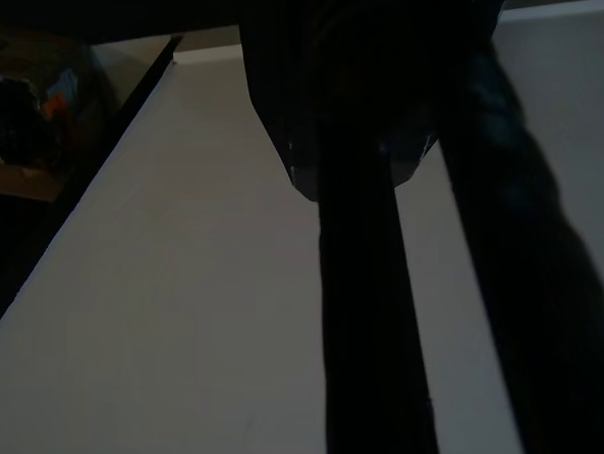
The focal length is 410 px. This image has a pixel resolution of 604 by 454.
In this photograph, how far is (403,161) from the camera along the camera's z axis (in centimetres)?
7.3

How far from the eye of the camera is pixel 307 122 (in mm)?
71

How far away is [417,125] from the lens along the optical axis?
0.222ft

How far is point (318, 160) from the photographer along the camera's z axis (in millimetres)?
64

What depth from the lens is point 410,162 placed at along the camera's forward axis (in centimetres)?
7.5

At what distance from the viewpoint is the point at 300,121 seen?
71 mm

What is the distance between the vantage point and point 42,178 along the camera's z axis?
0.682 metres
